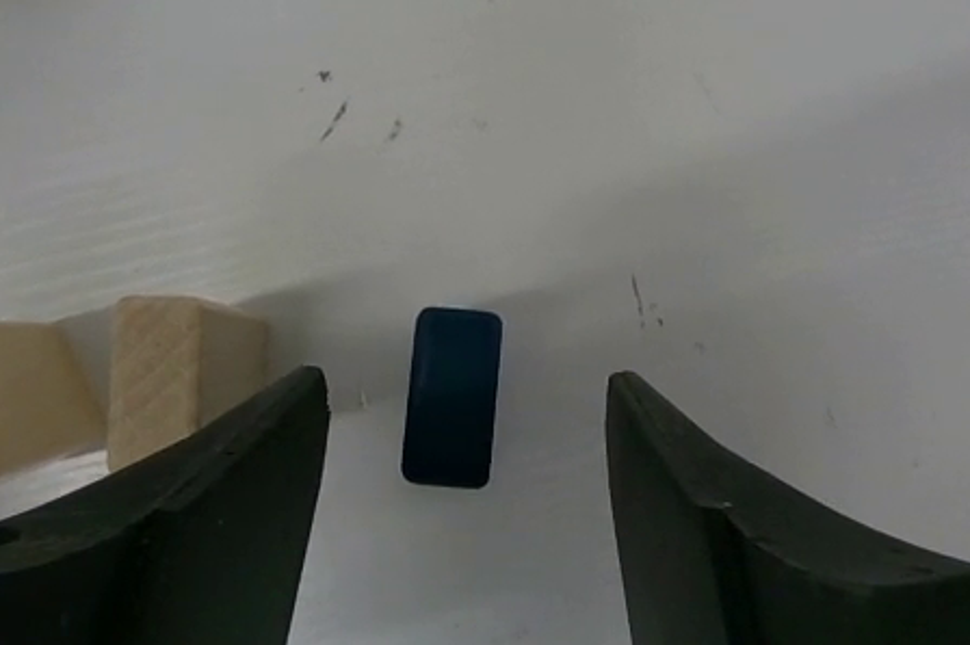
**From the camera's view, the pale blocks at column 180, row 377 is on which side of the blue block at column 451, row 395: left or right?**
left

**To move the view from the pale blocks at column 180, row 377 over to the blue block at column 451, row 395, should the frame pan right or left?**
right

